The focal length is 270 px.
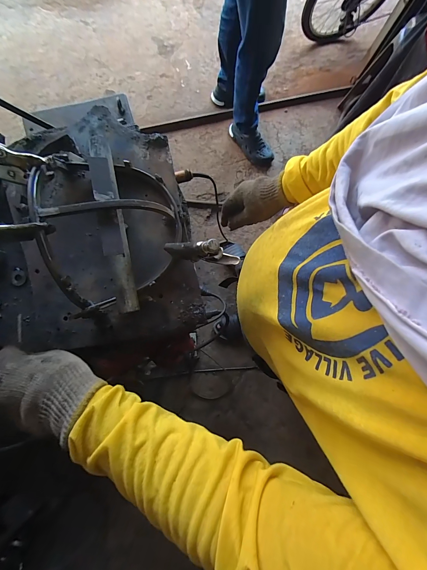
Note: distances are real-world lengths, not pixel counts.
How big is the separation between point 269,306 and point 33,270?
403mm

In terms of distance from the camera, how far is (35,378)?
0.280m

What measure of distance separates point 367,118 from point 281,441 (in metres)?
1.238

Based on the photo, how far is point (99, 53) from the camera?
1501mm

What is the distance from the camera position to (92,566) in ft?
3.878

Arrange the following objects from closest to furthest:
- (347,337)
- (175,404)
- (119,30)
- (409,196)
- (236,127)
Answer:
(409,196), (347,337), (175,404), (236,127), (119,30)

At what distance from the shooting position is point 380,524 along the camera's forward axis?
6.23 inches

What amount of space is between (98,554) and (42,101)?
2.235 meters

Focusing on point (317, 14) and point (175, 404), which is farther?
point (317, 14)

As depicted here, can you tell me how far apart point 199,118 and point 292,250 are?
4.519 feet

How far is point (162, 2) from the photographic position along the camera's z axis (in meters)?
1.644

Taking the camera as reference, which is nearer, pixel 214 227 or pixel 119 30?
pixel 214 227

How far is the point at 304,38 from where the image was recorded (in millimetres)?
1506

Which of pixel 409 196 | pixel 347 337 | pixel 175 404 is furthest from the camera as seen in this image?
pixel 175 404

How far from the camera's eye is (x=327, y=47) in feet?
4.933

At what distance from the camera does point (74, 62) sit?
148.9 cm

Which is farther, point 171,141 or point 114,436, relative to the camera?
point 171,141

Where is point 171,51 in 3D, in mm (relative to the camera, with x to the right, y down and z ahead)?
(-244, -1347, 1532)

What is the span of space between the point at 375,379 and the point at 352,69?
1.899m

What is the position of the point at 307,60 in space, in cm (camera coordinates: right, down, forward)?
(52.3, -125.2, 148.3)

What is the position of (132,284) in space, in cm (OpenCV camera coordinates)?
(-12.5, -0.1, 41.1)

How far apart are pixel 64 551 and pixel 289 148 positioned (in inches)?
82.59

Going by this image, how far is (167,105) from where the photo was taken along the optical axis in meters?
1.405
